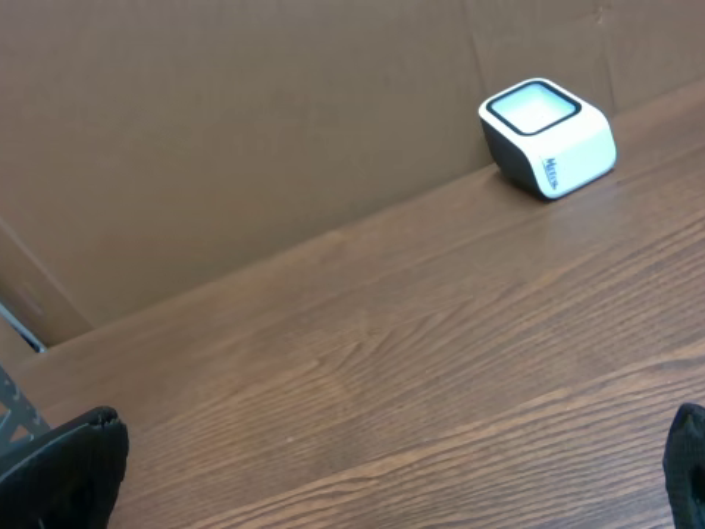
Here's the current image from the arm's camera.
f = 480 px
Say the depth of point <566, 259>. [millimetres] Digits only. 382
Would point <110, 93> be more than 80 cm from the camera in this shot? no
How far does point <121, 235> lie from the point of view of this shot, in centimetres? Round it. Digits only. 67
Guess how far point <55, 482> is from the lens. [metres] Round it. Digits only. 0.08
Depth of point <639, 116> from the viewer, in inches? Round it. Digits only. 21
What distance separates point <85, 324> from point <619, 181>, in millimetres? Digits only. 756
